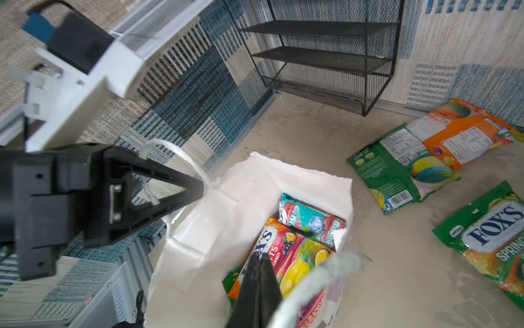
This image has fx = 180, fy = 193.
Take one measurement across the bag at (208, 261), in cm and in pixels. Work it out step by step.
Physical size ~ 22.7 cm
Edges: (147, 310), (321, 172)
Size in pixels = sqrt((321 - 147)**2 + (310 - 172)**2) = 222 px
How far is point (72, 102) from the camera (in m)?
0.117
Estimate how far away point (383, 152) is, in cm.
39.8
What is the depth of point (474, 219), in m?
0.300
